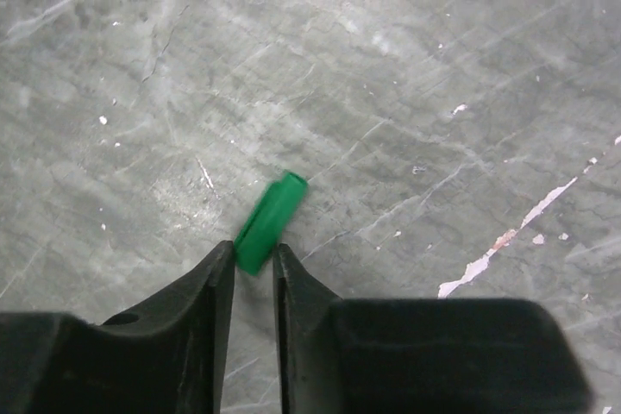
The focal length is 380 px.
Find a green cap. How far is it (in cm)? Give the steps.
Position in the image: (270, 222)
Opposite edges: (240, 268), (296, 174)
Apparent size = sqrt((296 - 240)**2 + (268 - 174)**2) = 109 px
Physical size ~ 4.5 cm
Distance from the camera = focal length * physical size / apparent size = 380 * 4.5 / 109 = 15.7 cm
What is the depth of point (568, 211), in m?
0.137
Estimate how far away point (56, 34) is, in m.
0.144
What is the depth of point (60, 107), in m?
0.150
